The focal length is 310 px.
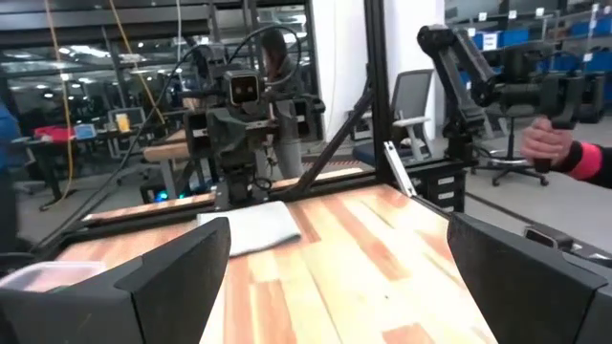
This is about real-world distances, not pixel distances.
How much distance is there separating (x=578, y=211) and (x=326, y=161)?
99.43 inches

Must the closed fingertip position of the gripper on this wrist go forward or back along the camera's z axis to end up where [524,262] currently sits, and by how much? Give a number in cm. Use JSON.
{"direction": "back", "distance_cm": 3.7}

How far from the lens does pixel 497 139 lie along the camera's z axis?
3670 mm

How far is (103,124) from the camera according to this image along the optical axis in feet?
12.93

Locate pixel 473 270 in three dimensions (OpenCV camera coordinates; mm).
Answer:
(49, 29, 92)

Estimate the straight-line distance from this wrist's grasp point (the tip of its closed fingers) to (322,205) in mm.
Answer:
596

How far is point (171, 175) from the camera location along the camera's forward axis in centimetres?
202.3

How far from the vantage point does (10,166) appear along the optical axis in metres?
4.03

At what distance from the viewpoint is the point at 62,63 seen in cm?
420.6

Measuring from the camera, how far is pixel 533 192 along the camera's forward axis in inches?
107.30

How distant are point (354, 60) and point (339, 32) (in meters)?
0.50

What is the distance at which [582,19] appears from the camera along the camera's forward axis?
4.72 m

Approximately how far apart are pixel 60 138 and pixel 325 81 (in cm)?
373.4

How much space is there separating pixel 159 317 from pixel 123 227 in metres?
0.72

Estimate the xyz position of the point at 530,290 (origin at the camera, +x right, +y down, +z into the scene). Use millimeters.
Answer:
(52, 27, 72)

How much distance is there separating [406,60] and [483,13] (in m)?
1.94

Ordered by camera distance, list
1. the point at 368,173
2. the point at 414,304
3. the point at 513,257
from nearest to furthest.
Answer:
the point at 513,257, the point at 414,304, the point at 368,173

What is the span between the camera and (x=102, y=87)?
434.5 centimetres

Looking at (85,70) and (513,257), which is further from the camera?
(85,70)

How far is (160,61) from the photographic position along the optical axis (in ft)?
14.97

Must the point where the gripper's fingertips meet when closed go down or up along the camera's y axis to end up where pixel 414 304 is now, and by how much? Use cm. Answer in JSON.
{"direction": "down", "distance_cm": 13.6}

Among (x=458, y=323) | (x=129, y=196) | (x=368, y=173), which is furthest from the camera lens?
(x=129, y=196)

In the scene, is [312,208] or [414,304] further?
[312,208]

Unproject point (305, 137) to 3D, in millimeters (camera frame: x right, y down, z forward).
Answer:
(-6, -62, 502)

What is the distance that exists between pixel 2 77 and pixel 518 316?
5.84 metres

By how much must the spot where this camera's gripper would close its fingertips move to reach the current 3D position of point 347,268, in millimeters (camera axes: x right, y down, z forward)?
(47, 118, 349)

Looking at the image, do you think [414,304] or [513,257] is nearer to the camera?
[513,257]
